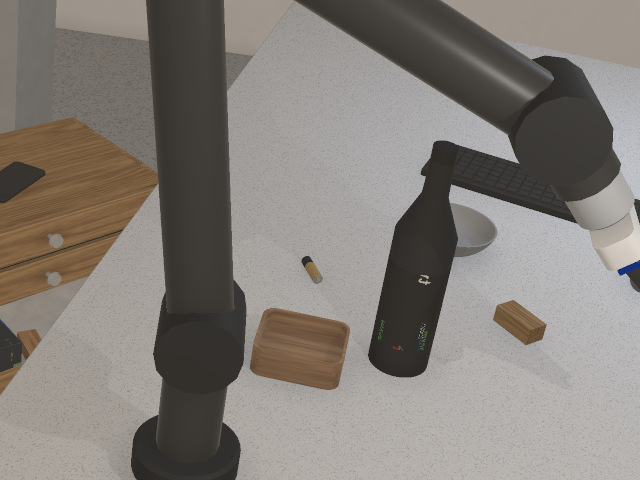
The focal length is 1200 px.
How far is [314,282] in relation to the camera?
64.61 inches

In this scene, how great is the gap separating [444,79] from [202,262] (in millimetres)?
281

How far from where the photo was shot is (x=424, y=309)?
1438 mm

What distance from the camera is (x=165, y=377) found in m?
1.17

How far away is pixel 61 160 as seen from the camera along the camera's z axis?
8.006 ft

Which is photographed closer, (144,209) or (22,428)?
(22,428)

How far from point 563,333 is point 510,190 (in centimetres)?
37.8

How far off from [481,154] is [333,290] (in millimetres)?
533

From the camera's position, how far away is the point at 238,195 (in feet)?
6.00

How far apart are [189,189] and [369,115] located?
43.96 inches

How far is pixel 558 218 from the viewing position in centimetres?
192.5

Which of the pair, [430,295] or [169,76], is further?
[430,295]

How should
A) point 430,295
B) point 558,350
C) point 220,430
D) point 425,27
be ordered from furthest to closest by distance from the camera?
point 558,350 > point 430,295 > point 220,430 > point 425,27

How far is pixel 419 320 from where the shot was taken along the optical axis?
4.741ft

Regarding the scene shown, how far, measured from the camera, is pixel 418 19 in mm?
1008

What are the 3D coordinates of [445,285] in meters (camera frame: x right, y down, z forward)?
(0.150, 0.055, 1.442)

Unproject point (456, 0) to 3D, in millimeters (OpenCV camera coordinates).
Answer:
(471, -827, 4154)
